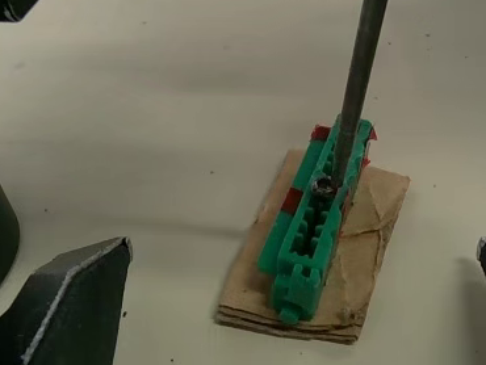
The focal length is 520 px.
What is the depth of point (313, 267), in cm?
9.1
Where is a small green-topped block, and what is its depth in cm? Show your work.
Location: (298, 250)
Edge pixels: (282, 207), (341, 226)
Size in the image = sqrt((341 - 282)^2 + (226 - 207)^2) = 62 px
Actual size: about 1.2 cm
Distance = focal length * actual size / size in the image = 520 * 1.2 / 62 = 10.1 cm
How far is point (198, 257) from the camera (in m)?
0.108
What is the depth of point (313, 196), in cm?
10.0
